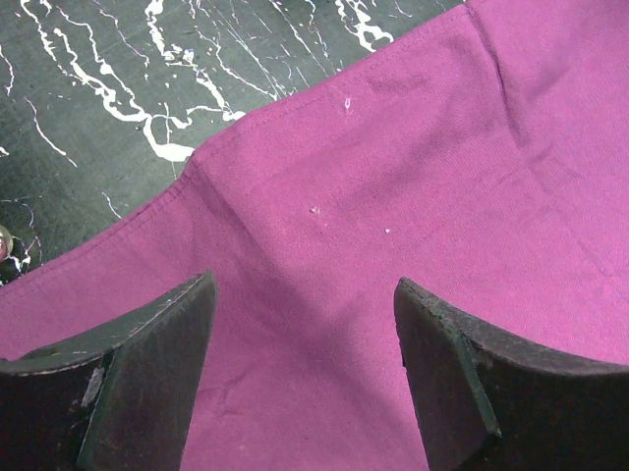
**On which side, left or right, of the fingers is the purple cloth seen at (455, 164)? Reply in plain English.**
The purple cloth seen at (455, 164) is positioned to the gripper's right.

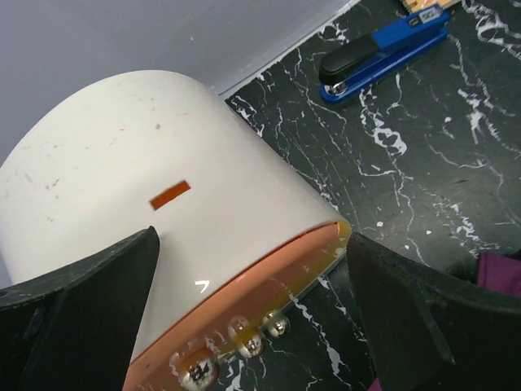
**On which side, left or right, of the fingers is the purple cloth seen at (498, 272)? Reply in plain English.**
The purple cloth seen at (498, 272) is positioned to the gripper's right.

